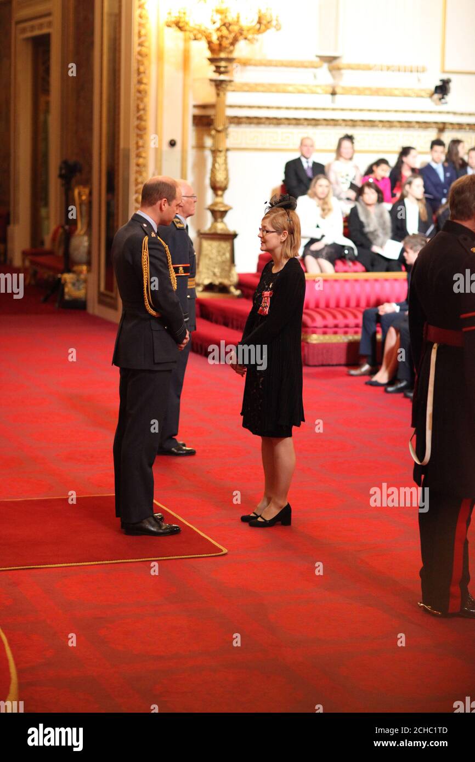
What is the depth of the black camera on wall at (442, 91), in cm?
1472.7
